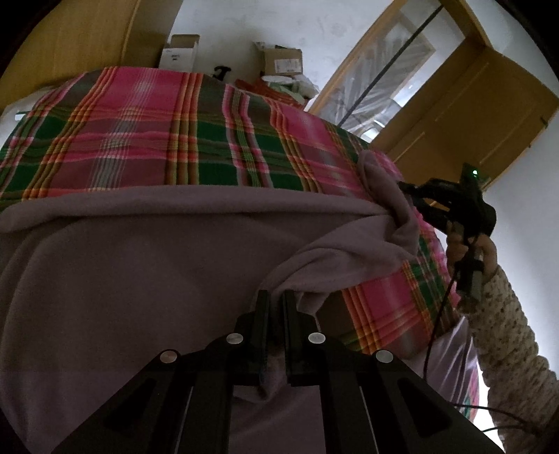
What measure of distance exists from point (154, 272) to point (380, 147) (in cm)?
196.1

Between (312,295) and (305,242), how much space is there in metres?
0.05

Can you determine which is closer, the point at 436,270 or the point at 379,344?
the point at 379,344

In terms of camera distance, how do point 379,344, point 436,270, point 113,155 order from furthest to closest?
point 436,270, point 379,344, point 113,155

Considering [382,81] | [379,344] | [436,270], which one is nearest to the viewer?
[379,344]

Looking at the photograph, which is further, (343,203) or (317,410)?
(343,203)

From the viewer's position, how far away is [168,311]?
108 millimetres

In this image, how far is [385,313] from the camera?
0.20 m

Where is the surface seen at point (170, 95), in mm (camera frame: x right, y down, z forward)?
(-141, -188, 209)

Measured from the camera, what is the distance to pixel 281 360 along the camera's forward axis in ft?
0.39

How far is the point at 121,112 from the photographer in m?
0.16

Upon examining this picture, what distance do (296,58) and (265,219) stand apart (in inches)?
41.60

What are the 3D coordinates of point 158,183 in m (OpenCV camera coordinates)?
(-0.097, -0.045, 0.150)

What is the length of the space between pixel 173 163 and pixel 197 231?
0.08m

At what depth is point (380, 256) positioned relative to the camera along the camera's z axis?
0.636ft

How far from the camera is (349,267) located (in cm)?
17.7

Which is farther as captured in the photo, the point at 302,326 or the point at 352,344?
the point at 352,344

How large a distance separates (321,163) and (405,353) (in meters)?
0.27

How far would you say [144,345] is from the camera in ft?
0.30

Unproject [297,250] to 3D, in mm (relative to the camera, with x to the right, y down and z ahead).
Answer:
(15, 8, 167)

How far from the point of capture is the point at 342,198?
0.22 metres

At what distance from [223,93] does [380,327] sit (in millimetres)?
353

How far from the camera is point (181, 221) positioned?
13.8 centimetres
